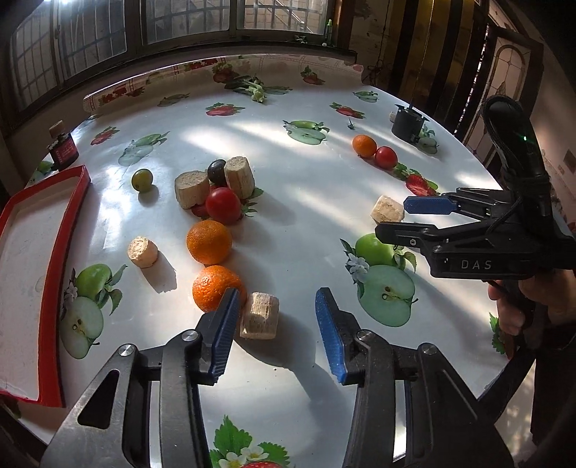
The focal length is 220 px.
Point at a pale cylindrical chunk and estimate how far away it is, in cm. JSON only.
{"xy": [238, 174], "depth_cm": 19.9}
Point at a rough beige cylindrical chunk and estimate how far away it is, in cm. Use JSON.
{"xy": [190, 185], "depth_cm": 19.0}
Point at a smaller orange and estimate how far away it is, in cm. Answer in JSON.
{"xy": [364, 147], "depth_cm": 27.4}
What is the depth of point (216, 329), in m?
0.082
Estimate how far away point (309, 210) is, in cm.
21.7
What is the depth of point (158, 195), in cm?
21.9
